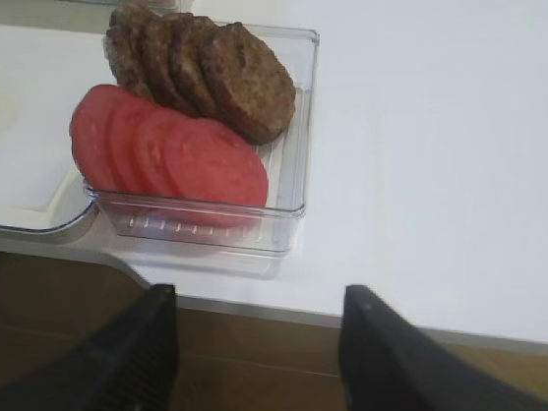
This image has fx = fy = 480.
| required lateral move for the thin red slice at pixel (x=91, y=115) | left |
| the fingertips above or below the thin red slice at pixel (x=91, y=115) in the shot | below |
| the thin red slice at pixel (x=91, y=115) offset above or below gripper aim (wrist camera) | up 2.0 centimetres |
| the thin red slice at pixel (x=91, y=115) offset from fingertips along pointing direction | 19.0 centimetres |
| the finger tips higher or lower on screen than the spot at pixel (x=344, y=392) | higher |
